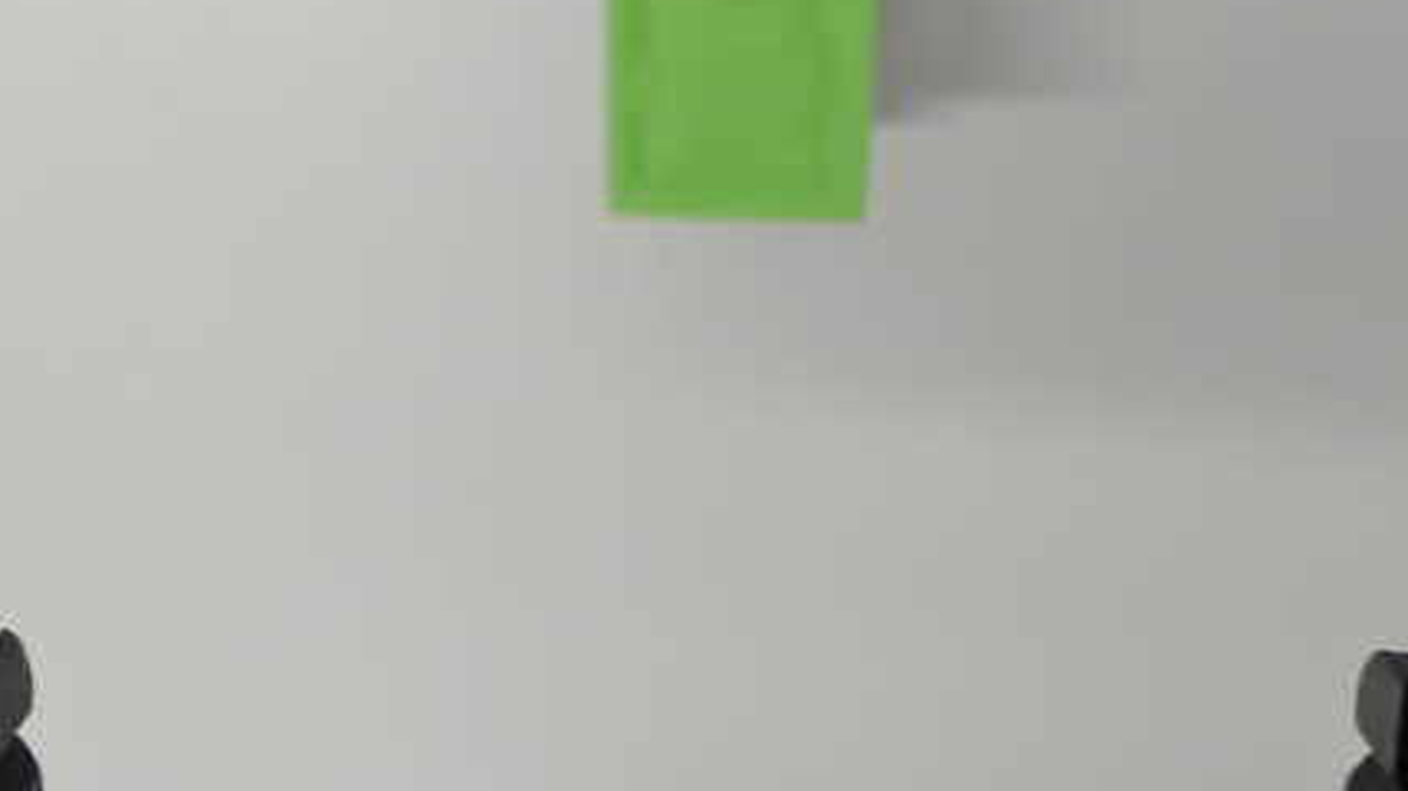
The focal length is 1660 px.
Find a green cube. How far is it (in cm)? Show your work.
Location: (743, 27)
Opposite edges: (612, 68), (874, 68)
Span in pixels = 874 - 612 = 262 px
Real span ≈ 5.2 cm
Distance = focal length × real span / span in pixels = 1660 × 5.2 / 262 = 32.9 cm
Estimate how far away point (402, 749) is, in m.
0.494
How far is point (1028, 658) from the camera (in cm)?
48.3
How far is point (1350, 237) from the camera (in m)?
0.445
